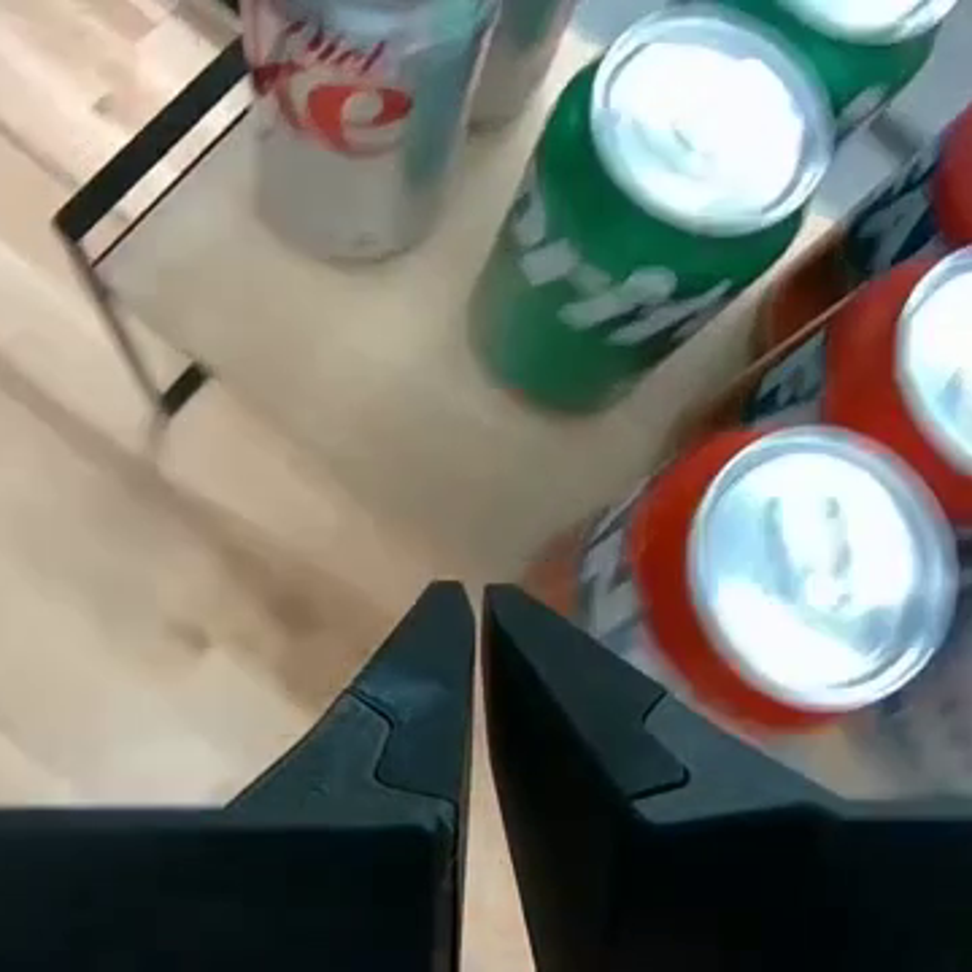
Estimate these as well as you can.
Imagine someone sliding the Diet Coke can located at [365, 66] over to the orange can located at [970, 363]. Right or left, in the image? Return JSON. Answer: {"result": "right"}
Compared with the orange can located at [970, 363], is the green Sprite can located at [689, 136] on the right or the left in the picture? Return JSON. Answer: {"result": "left"}
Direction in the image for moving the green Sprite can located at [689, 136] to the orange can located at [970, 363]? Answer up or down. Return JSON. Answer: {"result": "down"}
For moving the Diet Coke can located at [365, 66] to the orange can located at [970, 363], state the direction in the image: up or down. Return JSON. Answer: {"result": "down"}
